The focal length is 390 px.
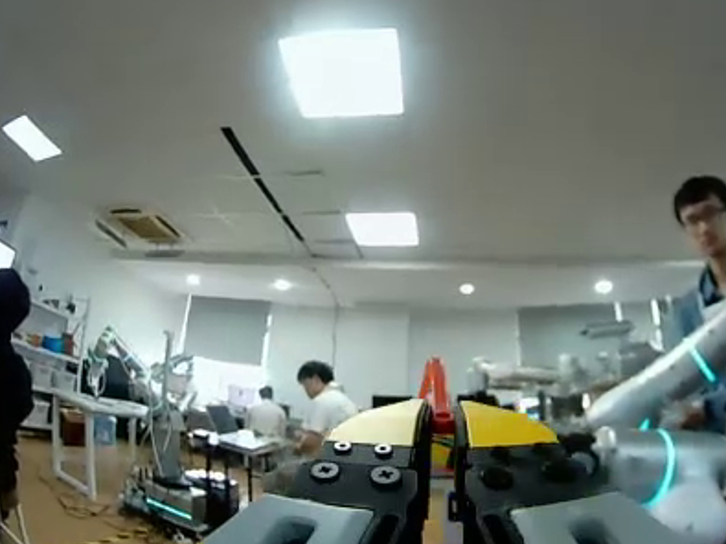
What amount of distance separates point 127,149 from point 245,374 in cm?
389.9

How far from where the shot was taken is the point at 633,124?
1.81 metres

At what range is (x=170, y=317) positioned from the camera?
6.01 metres

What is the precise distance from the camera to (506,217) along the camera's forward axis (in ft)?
10.27

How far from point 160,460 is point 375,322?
144.52 inches

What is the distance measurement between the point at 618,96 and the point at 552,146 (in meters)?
0.58

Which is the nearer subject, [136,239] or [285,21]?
[285,21]

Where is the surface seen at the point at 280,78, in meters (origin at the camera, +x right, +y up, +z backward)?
(-0.485, 1.007, -1.871)

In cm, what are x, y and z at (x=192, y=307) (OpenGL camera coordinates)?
(-293.6, -64.7, -618.2)

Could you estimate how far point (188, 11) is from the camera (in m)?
1.44

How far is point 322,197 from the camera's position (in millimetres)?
3065

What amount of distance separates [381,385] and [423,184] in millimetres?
3240

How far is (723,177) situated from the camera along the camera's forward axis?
205.0cm

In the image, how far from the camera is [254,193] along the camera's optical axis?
120.95 inches

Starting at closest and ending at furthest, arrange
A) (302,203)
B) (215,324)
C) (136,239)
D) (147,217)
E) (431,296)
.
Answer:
(302,203) < (147,217) < (136,239) < (431,296) < (215,324)

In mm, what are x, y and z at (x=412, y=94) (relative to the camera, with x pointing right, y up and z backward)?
(238, 945, -1918)

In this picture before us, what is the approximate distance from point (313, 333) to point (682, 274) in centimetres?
521.6

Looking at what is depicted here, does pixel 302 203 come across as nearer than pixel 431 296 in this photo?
Yes

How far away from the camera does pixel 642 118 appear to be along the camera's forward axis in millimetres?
1745

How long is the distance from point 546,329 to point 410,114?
402.7 cm

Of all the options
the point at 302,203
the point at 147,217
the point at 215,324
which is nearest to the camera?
the point at 302,203

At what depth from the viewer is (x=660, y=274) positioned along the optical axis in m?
3.86
